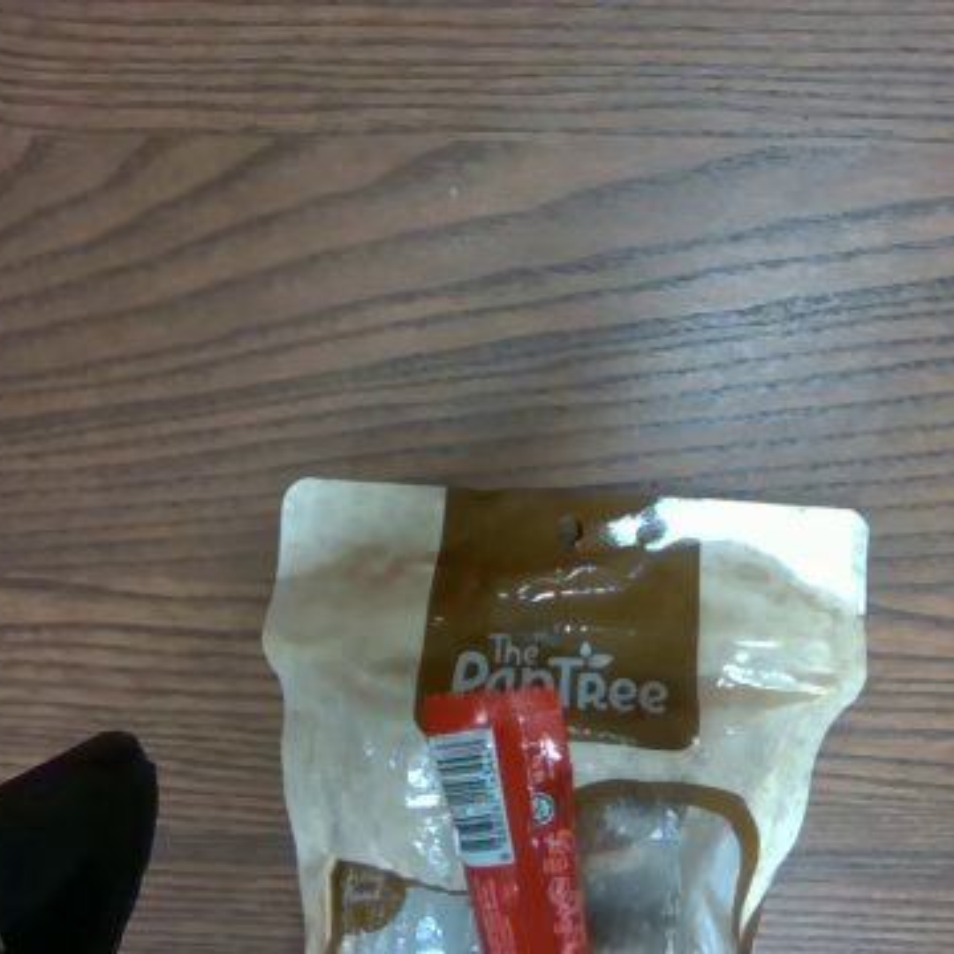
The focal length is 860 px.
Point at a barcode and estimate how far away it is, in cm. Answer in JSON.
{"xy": [465, 751], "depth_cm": 20.5}
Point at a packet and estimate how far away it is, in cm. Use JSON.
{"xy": [669, 608], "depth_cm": 22.4}
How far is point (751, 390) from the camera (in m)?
0.233
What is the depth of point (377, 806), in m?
0.217
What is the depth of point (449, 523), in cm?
23.3
